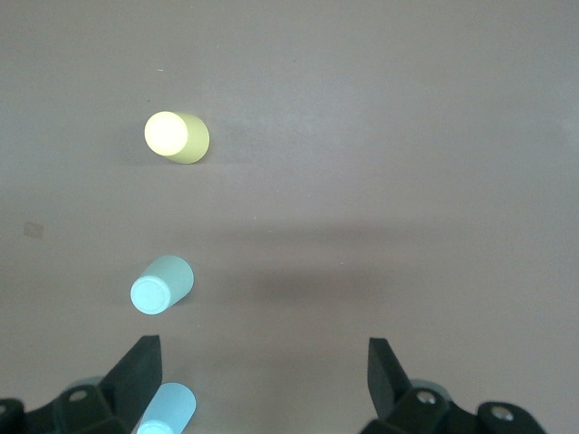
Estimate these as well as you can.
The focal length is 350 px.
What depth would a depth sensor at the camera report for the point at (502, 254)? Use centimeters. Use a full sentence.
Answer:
The range from the camera to the point at (502, 254) is 55.4 cm.
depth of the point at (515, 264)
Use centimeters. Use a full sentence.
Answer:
The distance from the camera to the point at (515, 264) comes out to 55.6 cm.
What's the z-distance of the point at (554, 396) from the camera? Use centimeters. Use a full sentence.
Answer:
From where the picture was taken, the point at (554, 396) is about 58.3 cm away.
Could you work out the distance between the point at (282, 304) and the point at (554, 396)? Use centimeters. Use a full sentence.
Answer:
A string stretched from the point at (282, 304) to the point at (554, 396) would measure 48.4 cm.
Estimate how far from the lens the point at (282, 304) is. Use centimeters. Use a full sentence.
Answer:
The depth at the point at (282, 304) is 56.9 cm.
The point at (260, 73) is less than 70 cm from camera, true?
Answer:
Yes
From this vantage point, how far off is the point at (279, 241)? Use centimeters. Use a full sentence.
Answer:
In this image, the depth of the point at (279, 241) is roughly 55.6 cm.
